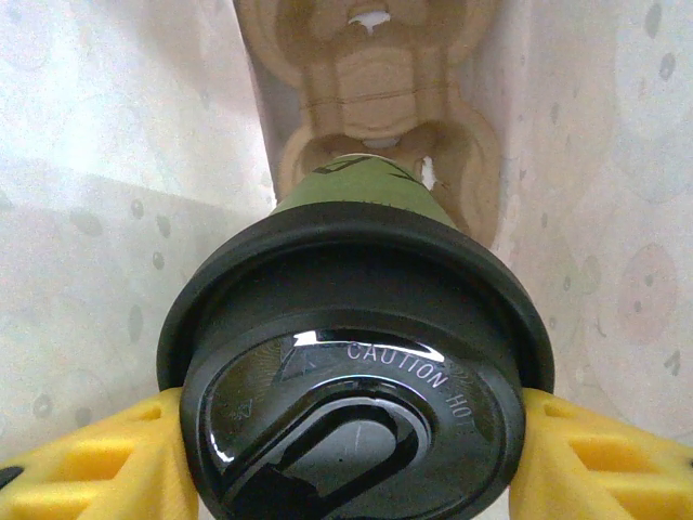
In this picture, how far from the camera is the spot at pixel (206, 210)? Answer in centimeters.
About 15.8 cm.
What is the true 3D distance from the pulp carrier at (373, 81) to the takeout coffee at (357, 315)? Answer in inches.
Roughly 6.0 in.
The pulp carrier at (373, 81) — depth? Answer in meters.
About 0.190 m.
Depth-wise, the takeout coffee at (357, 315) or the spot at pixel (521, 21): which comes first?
It's the takeout coffee at (357, 315).
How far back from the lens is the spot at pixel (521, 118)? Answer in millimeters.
About 184 mm from the camera.
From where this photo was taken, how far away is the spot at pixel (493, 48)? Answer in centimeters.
Its depth is about 18.9 cm.
